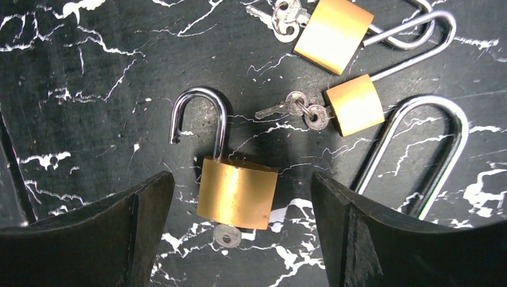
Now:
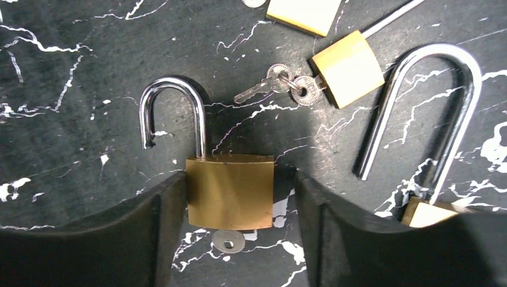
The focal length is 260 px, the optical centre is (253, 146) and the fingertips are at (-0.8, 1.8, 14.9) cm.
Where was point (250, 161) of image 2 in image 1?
[258, 169]
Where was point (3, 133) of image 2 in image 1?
[58, 112]
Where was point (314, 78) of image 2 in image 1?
[326, 107]
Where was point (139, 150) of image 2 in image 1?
[167, 144]
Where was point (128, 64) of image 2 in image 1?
[172, 72]
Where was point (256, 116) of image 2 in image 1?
[271, 131]
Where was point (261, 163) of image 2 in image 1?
[267, 172]
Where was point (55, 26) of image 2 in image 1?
[119, 33]
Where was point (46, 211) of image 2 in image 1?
[78, 184]
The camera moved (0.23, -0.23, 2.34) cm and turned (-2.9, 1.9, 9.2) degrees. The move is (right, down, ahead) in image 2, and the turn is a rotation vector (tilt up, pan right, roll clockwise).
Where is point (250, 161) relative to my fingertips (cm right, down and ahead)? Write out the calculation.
Match in image 1: (258, 169)
Lens distortion: small
Without the rotation = (258, 169) rotated by (2.9, -1.9, -9.2) degrees = (252, 155)
Parallax in y = 155 - 161 = -6 px, too small to triangulate
Depth by eye: about 13.6 cm
Right of the camera = (x - centre x) * depth / focal length = (250 - 253) * 13.6 / 260 = -0.2 cm
Down from the camera = (y - centre y) * depth / focal length = (161 - 146) * 13.6 / 260 = 0.8 cm
Offset = (right, down, depth) - fingertips = (-0.2, 0.8, 13.6) - (-0.8, 1.8, 14.9) = (0.6, -1.0, -1.3) cm
Would closing now pinch that exact spot? maybe
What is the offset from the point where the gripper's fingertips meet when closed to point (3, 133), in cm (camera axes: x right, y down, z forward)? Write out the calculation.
Match in image 1: (58, 112)
Lens distortion: small
Without the rotation = (58, 112) rotated by (2.9, -1.9, -9.2) degrees = (39, 131)
Parallax in x = 39 - 3 = 36 px
Pixels from centre = 39 - 253 = -214 px
Depth = (focal length * move right - pixels from centre * move ahead) / parallax = (260 * 0.23 - (-214) * 2.34) / 36 = (59.8 - (-500.76)) / 36 = 560.56 / 36 = 15.6 cm
Right of the camera: about -15.2 cm
Down from the camera: about -0.8 cm
Offset = (right, down, depth) - fingertips = (-15.2, -0.8, 15.6) - (-0.8, 1.8, 14.9) = (-14.4, -2.6, 0.7) cm
Would closing now pinch that exact spot? no
